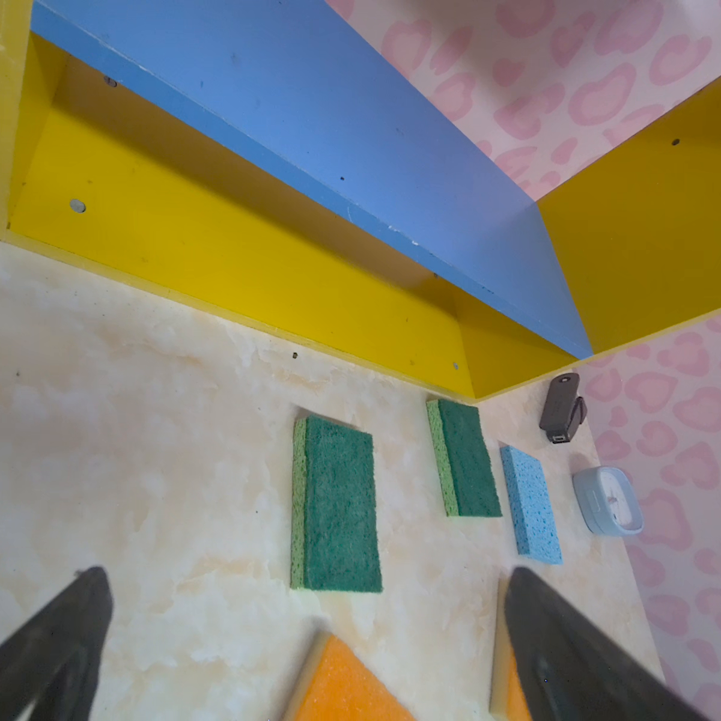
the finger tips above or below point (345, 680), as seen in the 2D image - Above
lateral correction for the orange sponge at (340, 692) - 25 mm to the right
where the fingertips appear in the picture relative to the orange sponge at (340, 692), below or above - Above
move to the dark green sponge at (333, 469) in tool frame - 25 mm to the right; 126 mm down; 186 mm forward
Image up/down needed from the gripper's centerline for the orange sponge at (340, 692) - Down
